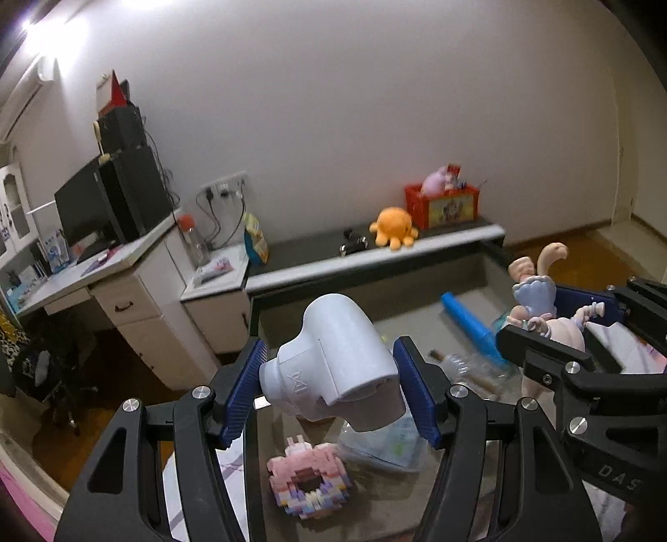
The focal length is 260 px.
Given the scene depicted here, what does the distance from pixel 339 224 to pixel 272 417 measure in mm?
1149

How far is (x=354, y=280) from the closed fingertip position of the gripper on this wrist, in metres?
0.141

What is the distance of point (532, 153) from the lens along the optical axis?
1.117 m

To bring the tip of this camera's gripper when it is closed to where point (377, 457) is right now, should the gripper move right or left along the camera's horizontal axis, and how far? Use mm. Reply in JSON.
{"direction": "right", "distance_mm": 31}

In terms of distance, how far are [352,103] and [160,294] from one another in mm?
1132

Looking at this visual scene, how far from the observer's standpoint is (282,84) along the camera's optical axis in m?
0.884

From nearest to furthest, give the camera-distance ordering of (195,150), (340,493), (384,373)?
1. (384,373)
2. (340,493)
3. (195,150)

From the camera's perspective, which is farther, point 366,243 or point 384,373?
point 366,243

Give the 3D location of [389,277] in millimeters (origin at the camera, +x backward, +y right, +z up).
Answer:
(-269, 66, -3)

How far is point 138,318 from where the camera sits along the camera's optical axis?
30.87 inches

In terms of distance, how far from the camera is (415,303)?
27.7 centimetres

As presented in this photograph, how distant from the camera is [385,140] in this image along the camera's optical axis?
1.066 m

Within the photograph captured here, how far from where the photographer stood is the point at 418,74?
89.1 centimetres

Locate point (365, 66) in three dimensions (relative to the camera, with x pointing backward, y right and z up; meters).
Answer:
(-0.865, 0.173, 0.939)

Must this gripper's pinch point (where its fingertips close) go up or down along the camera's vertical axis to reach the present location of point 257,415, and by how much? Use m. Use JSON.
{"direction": "down", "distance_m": 0.067}

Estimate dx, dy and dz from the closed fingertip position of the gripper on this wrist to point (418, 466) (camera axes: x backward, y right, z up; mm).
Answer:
(-5, 64, -101)

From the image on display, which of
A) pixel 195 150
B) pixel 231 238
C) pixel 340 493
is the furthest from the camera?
pixel 231 238

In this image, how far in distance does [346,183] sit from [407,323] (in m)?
1.022

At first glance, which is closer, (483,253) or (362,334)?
(362,334)

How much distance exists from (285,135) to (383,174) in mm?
497

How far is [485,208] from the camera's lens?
1294 mm

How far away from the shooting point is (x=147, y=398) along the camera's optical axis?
1.011 meters

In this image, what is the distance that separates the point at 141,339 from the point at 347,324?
110.5 cm

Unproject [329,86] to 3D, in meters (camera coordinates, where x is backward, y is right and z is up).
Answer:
(-0.909, 0.009, 0.829)

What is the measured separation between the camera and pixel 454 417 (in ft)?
0.208

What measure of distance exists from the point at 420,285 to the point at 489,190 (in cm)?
138.2

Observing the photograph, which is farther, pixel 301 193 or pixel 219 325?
pixel 301 193
